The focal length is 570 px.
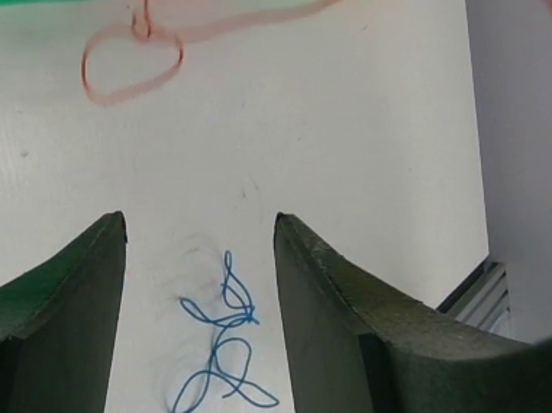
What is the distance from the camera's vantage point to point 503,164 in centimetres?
87.6

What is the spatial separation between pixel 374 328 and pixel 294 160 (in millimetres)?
418

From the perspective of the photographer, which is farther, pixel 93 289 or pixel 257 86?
pixel 257 86

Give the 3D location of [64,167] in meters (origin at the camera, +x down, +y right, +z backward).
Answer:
(-0.022, -0.122, -0.315)

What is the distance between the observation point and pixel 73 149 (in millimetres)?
319

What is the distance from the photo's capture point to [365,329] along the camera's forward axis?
78 millimetres

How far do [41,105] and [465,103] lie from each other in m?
0.629

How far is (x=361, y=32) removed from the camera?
57.2 cm

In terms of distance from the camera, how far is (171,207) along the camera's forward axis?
1.257ft

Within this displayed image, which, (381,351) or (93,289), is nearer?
(381,351)

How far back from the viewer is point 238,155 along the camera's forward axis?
17.07 inches

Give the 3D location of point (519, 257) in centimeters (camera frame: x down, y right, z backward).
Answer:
(7.4, 36.2, -91.0)

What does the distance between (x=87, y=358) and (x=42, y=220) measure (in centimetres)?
22.7

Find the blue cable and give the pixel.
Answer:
(235, 318)

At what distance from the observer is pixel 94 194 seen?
1.094ft

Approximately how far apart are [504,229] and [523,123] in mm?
165

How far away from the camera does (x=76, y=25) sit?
314 mm

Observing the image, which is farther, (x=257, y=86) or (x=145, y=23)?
(x=257, y=86)
